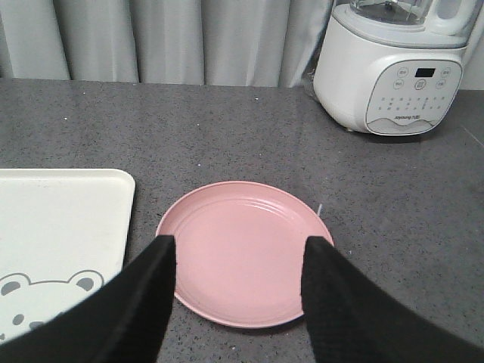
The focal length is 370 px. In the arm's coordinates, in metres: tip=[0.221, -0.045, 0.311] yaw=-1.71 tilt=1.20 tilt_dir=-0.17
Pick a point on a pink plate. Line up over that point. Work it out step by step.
Pink plate: pixel (240, 232)
Where the gripper would land: below the image
Error right in the image: about 0.028 m
Error up in the image: about 0.212 m
Image right, in the arm's axes = (cos(yaw), sin(yaw)) = (cos(-1.71), sin(-1.71)) = (-0.139, -0.990)
Image up, in the arm's axes = (-sin(yaw), cos(yaw)) = (0.990, -0.139)
Move = error right * image right + error up * image up = 0.028 * (-0.139, -0.990) + 0.212 * (0.990, -0.139) = (0.206, -0.057) m
New position = tip + move = (0.221, -0.045) + (0.206, -0.057) = (0.427, -0.102) m
Distance to move = sqrt(0.206^2 + (-0.057)^2) = 0.214 m
Lined up before moving (within 0.02 m)? 0.214 >= 0.02, so no
